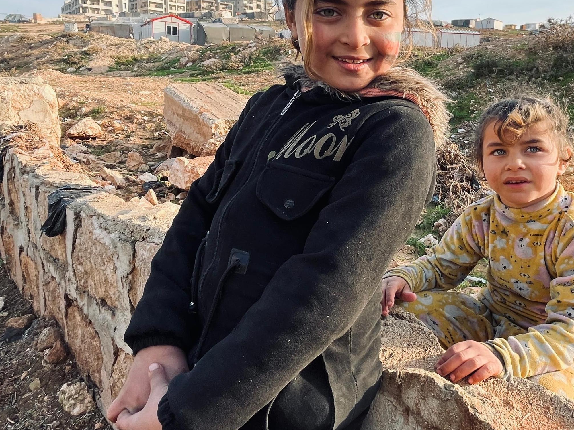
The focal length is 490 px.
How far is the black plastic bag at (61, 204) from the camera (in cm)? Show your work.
Edge pixels: (95, 185), (47, 236)
Physical size ≈ 37.4 cm
Size in pixels = √((95 - 47)² + (236 - 185)²) = 70 px
Depth = focal length · physical size / size in pixels = 490 · 37.4 / 70 = 261.8 cm
